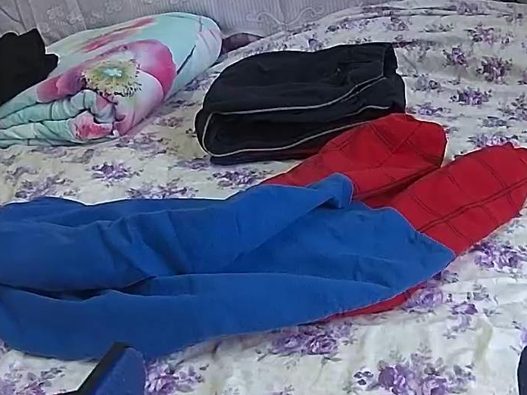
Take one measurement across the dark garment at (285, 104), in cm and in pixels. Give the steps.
Physical size ≈ 24.6 cm
Edge pixels: (197, 113), (404, 94)
Size in the image = sqrt((404 - 197)^2 + (113 - 94)^2) = 208 px
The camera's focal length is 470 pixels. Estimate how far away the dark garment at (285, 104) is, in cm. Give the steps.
Depth = focal length * physical size / size in the image = 470 * 24.6 / 208 = 55.6 cm
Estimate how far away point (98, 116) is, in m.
0.60
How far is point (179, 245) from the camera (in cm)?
29.1
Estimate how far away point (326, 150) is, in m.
0.47
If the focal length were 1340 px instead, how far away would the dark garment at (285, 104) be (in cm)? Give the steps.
Depth = focal length * physical size / size in the image = 1340 * 24.6 / 208 = 158.5 cm
